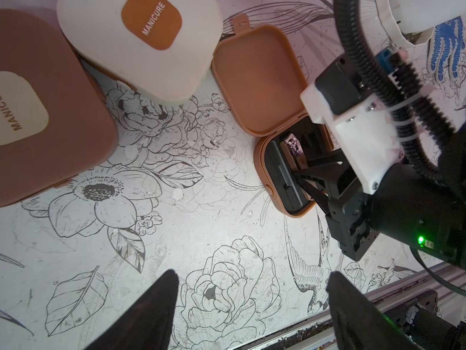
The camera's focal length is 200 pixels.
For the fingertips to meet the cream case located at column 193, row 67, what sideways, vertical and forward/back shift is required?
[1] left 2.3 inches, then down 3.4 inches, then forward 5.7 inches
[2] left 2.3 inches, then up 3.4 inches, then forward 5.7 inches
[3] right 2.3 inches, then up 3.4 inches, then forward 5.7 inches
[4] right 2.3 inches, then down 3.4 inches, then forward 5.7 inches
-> [2] left 2.3 inches, then up 3.4 inches, then forward 5.7 inches
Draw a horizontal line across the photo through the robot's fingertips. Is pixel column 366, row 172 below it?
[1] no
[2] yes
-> [1] no
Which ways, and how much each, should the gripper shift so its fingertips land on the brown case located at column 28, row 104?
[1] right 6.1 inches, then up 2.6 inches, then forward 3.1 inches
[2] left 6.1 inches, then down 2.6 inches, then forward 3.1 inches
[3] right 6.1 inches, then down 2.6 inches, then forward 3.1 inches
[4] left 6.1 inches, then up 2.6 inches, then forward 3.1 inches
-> [4] left 6.1 inches, then up 2.6 inches, then forward 3.1 inches
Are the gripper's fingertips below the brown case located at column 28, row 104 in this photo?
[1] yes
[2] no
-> [1] yes
